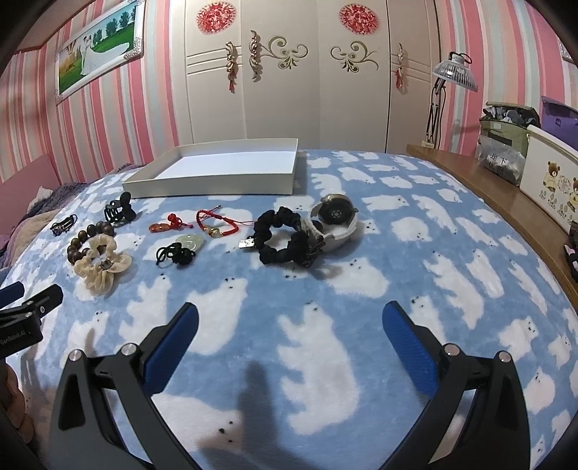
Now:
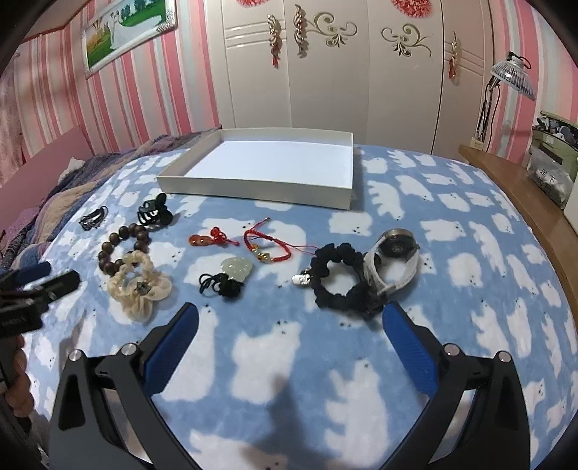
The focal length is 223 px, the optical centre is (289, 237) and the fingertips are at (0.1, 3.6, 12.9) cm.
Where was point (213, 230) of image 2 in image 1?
[170, 216]
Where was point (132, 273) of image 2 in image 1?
[98, 258]
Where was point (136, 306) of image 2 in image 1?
[98, 279]
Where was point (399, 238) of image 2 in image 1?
[335, 201]
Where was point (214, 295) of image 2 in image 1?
[168, 265]
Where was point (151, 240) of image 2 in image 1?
[116, 234]
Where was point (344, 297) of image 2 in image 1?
[285, 249]
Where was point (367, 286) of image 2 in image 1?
[305, 237]
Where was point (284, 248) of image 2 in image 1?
[232, 225]
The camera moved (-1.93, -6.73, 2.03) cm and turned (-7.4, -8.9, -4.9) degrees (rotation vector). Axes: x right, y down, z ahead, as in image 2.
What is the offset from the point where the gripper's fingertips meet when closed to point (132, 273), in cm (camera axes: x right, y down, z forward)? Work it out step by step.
Same point in image 1: (98, 258)
Lens distortion: too large to triangulate
Depth ≈ 23.2 cm
Right of the camera ≈ -20.2 cm
Down from the camera ≈ 4.6 cm
From the fingertips = (right, down, depth) − fingertips = (-20.2, 4.6, 23.2) − (0.1, 3.6, 12.9) = (-20.3, 1.0, 10.3) cm
Would closing now pinch that exact spot? no
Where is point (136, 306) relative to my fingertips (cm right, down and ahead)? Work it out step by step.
Same point in image 1: (98, 279)
Lens distortion: too large to triangulate
Depth ≈ 18.3 cm
Right of the camera ≈ -15.8 cm
Down from the camera ≈ 7.1 cm
From the fingertips = (right, down, depth) − fingertips = (-15.8, 7.1, 18.3) − (0.1, 3.6, 12.9) = (-15.9, 3.5, 5.4) cm
Would closing now pinch that exact spot? no
